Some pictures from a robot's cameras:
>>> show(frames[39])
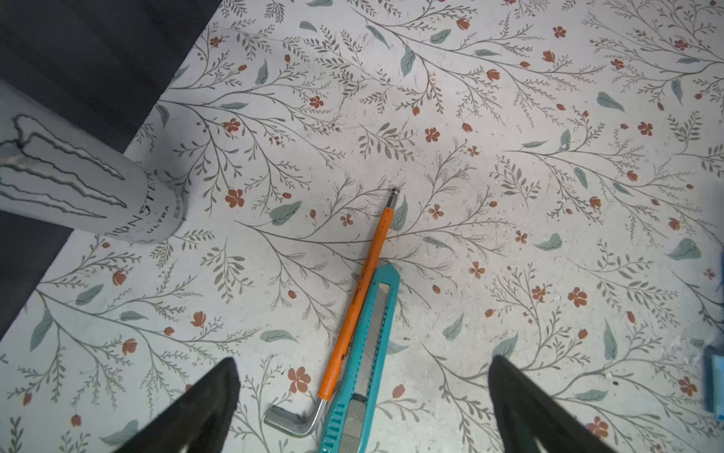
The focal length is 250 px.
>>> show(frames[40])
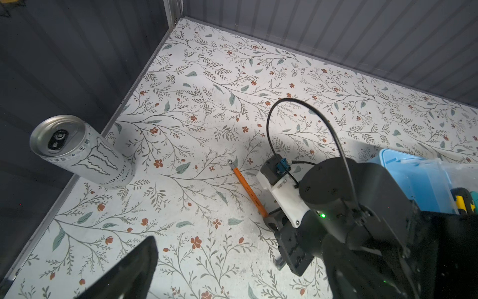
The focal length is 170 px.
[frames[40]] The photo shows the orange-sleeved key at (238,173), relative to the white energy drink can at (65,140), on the right.
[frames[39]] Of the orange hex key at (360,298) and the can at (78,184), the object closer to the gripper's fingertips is the orange hex key.
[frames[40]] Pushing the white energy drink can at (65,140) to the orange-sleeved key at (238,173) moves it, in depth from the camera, farther
